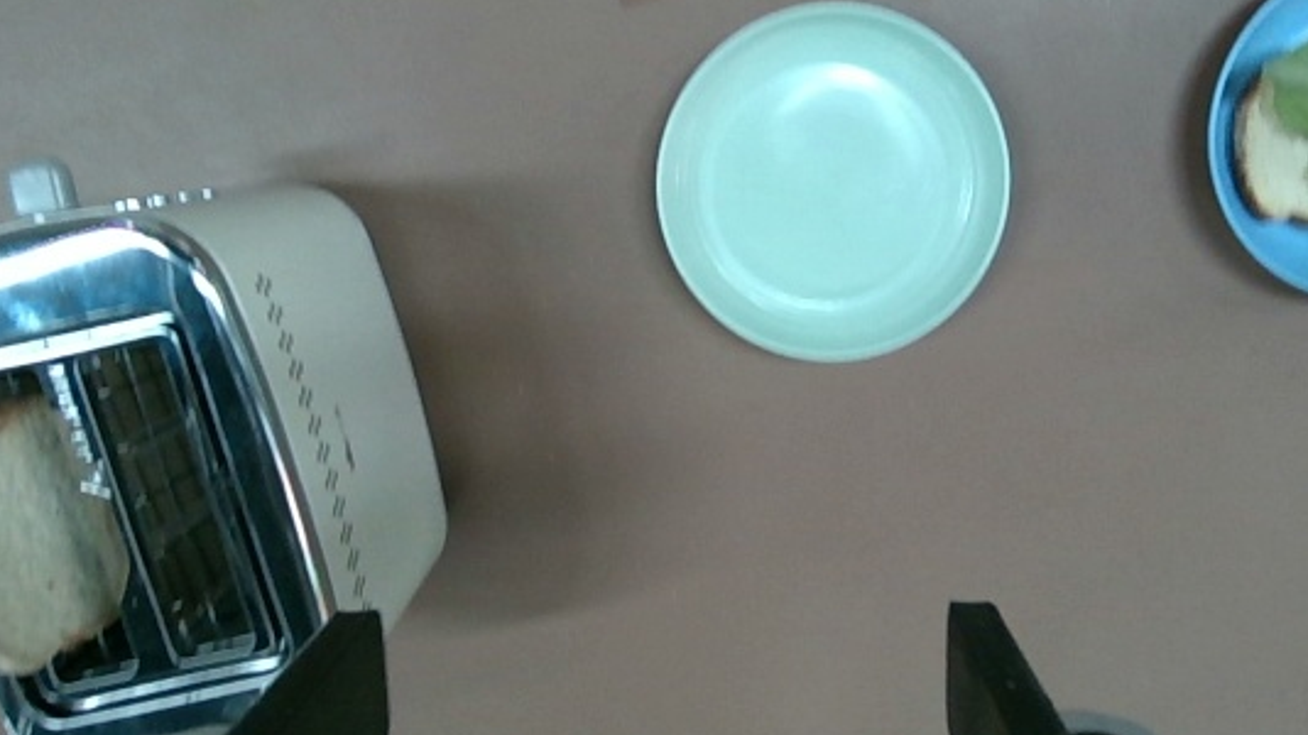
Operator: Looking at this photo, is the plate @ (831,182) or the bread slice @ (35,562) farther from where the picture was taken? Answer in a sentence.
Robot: The plate sits farther back.
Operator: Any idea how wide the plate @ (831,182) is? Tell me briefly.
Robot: Close to 7.8 inches.
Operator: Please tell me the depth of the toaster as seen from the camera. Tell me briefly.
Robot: Somewhere near 15.1 inches.
